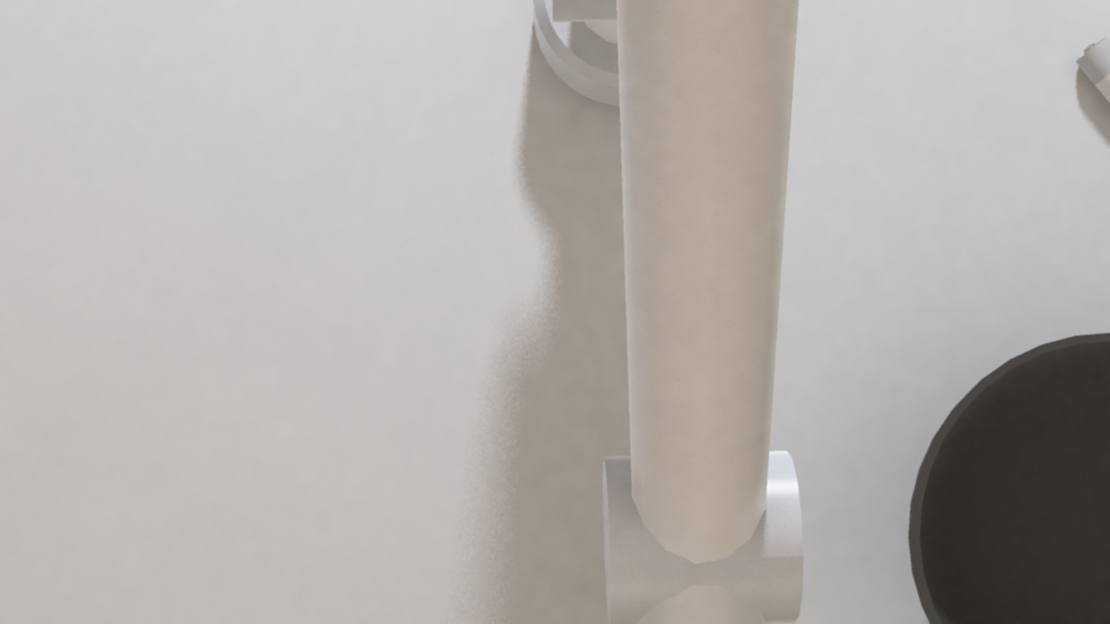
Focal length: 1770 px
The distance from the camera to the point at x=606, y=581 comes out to 58 cm.
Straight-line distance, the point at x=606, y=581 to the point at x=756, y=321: 15 cm.
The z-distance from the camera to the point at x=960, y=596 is 64 cm.
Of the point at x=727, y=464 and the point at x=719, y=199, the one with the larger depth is the point at x=727, y=464.
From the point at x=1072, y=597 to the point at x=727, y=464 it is 22 cm.
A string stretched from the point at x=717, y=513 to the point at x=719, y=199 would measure 13 cm.
